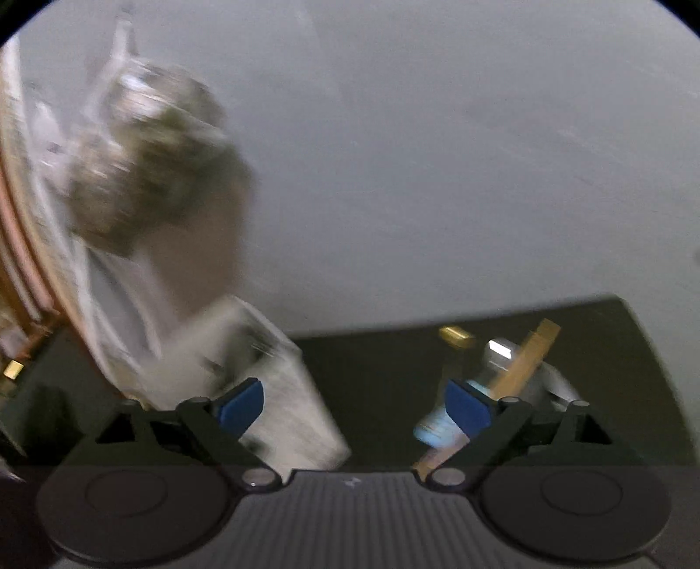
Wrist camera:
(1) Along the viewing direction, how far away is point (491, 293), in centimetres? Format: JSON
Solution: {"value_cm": 40.8}
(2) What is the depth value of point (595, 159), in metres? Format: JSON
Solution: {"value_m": 0.270}
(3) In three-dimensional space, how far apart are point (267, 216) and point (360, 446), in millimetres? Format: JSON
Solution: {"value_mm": 323}
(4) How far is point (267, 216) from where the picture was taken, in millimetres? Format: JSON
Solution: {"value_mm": 435}
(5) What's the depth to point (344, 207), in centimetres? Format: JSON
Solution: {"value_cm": 40.0}
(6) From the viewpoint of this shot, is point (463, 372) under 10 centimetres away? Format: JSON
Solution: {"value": false}
